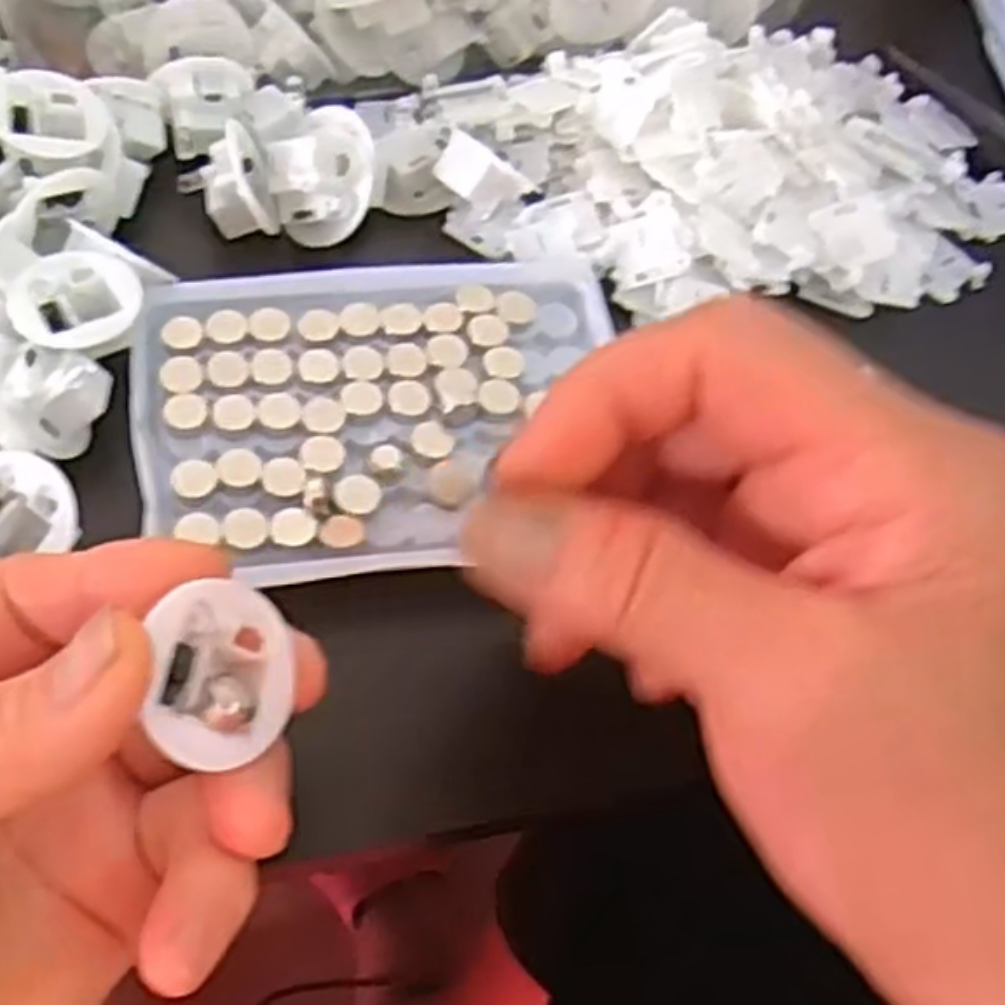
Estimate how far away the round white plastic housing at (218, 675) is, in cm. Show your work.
Opposite edges: (219, 577), (219, 772)
Physical span ≈ 3.5 cm
Span in pixels = 772 − 577 = 195 px
Focal length ≈ 1170 px
Depth = focal length × physical span / span in pixels = 1170 × 3.5 / 195 = 21.0 cm
